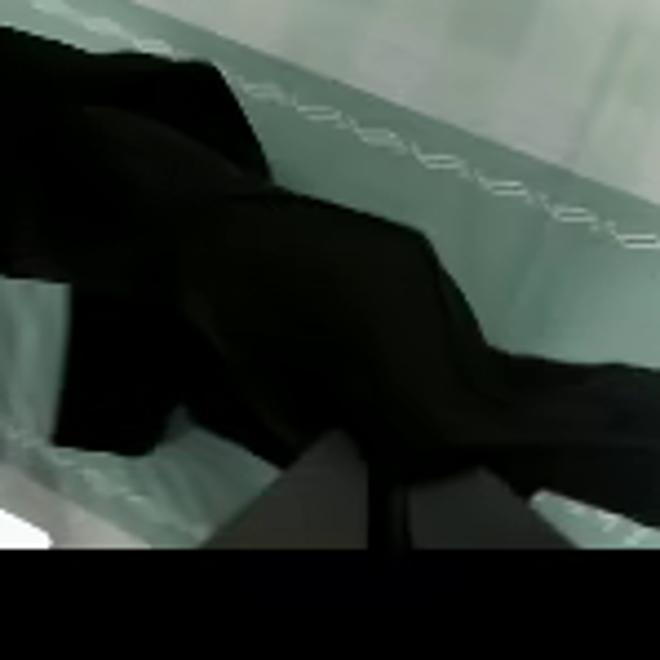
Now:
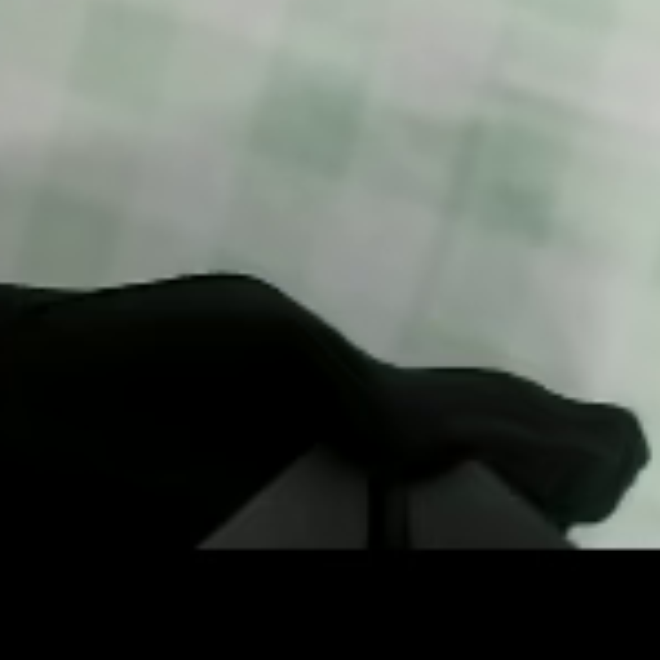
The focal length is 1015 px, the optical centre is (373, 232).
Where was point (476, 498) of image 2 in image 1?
on the gripper
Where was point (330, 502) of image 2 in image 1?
on the gripper
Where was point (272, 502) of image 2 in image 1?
on the gripper
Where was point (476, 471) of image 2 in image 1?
on the gripper
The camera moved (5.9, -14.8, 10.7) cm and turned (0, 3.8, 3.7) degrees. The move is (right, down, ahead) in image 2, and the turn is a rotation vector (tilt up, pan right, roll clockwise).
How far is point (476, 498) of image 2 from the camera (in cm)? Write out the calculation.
Match in image 1: it moves with the camera, so can't triangulate
Estimated depth ~ 14.6 cm
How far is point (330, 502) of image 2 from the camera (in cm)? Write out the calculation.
Match in image 1: it moves with the camera, so can't triangulate
Estimated depth ~ 14.4 cm
